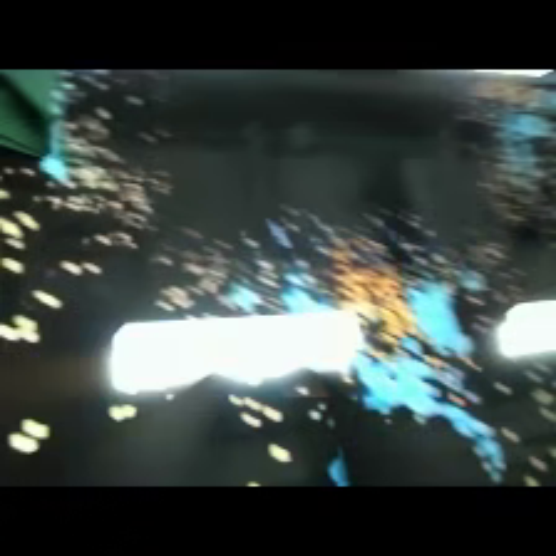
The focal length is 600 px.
camera to point (26, 150) distance pls Answer: 45.0 centimeters
How far back from the lens is point (130, 214)? Answer: 46.3 centimeters
Camera distance of point (388, 165)? Answer: 57.0 centimeters
Estimate depth: point (289, 105). Answer: 55.1 centimeters
Distance of point (237, 117) from the lens? Answer: 52.7 centimeters
